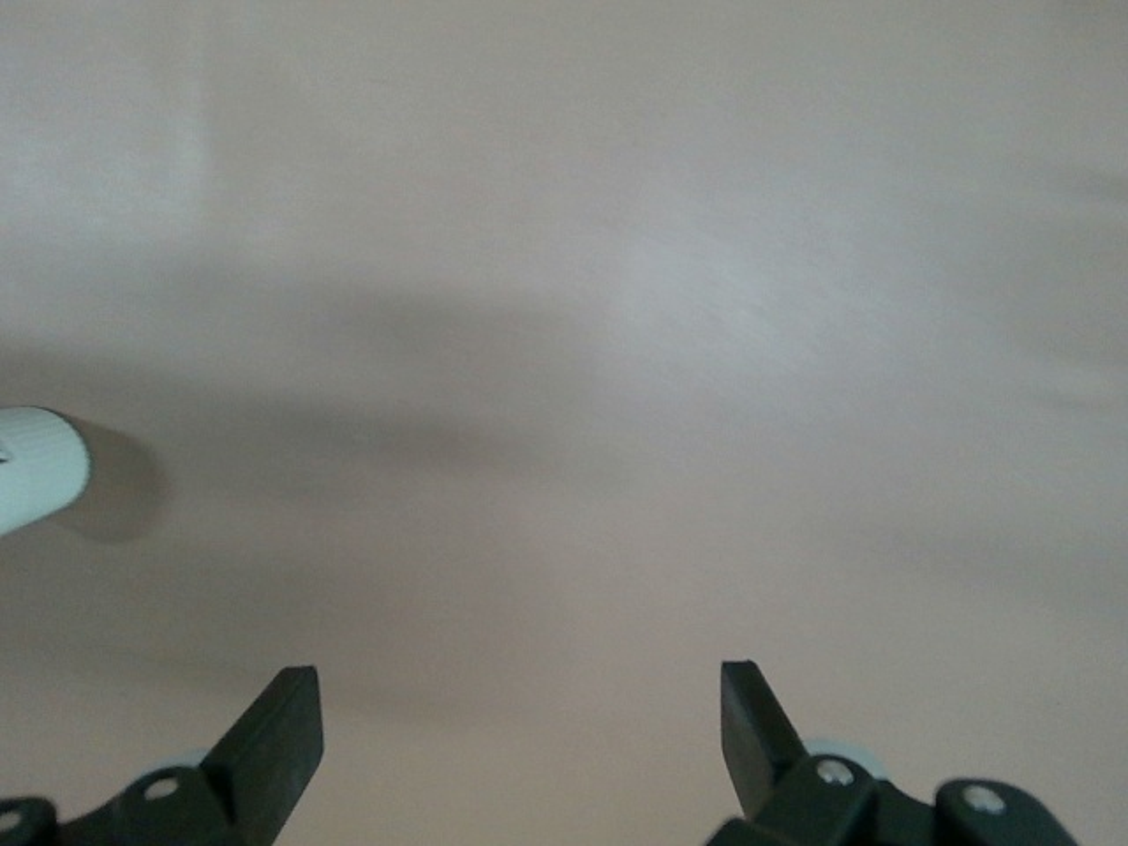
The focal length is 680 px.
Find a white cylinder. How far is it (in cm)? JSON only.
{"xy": [44, 459], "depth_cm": 43.2}
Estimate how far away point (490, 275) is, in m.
0.450
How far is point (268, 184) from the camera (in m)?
0.440
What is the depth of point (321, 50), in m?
0.426
